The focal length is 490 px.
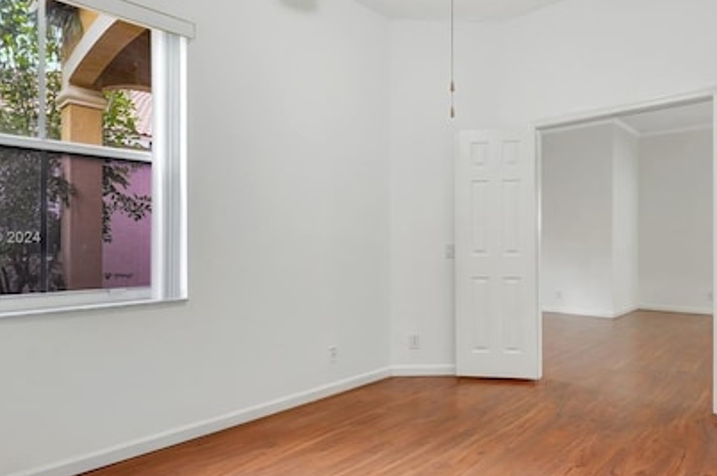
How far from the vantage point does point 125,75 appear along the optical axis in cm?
283

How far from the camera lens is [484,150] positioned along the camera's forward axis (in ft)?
13.2

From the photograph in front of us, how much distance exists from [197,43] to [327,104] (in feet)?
3.41

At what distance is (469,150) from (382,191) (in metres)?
0.80

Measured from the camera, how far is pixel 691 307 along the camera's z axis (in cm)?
728

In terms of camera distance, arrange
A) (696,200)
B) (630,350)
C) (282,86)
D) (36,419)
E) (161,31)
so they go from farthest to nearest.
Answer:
1. (696,200)
2. (630,350)
3. (282,86)
4. (161,31)
5. (36,419)

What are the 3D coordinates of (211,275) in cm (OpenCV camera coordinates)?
(-88, 23, 303)

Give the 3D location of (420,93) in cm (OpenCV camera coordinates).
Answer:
(54, -123, 417)

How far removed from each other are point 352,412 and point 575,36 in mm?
3320

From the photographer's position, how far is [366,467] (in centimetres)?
249

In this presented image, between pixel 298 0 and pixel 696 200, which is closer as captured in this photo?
pixel 298 0

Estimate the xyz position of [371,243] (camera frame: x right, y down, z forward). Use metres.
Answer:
(0.12, 0.04, 4.01)

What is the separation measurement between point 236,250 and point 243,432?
3.65 feet

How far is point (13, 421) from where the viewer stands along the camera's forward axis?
231cm

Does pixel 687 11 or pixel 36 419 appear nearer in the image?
pixel 36 419

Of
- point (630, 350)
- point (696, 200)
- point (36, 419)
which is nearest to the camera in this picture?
point (36, 419)

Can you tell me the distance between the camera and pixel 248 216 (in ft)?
10.5

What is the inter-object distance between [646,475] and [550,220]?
5911 millimetres

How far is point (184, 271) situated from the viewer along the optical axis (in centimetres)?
291

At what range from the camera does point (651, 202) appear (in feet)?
25.2

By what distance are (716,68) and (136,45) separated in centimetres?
359

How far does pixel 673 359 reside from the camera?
4518 millimetres

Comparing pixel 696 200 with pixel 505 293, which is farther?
pixel 696 200
